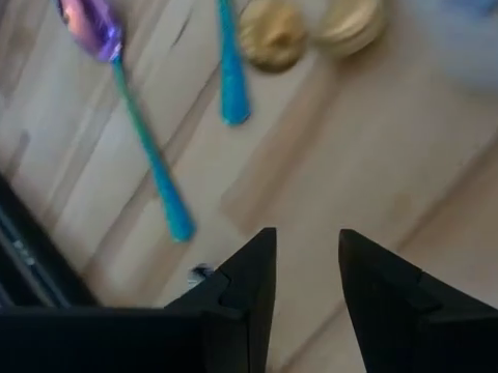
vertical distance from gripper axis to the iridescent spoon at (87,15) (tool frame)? Up by 0.088 metres.
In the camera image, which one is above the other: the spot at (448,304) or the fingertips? The fingertips.
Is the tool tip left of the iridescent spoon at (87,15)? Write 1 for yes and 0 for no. 0
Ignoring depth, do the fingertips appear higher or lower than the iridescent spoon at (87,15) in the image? Lower.
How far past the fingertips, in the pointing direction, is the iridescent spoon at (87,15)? 0.144 metres.
